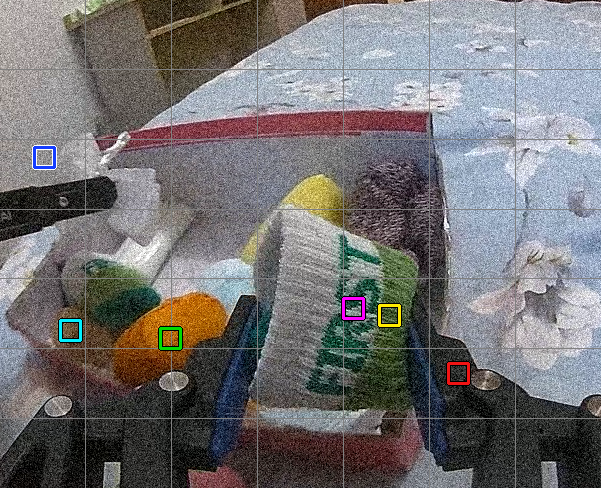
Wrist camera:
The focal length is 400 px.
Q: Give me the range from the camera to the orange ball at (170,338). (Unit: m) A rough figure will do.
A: 0.15 meters
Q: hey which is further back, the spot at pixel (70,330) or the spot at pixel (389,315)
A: the spot at pixel (70,330)
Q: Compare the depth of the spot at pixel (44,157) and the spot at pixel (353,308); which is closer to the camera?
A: the spot at pixel (353,308)
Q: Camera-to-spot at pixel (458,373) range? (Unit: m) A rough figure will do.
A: 0.08 meters
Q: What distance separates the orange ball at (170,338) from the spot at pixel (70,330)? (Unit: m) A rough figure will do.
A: 0.12 meters
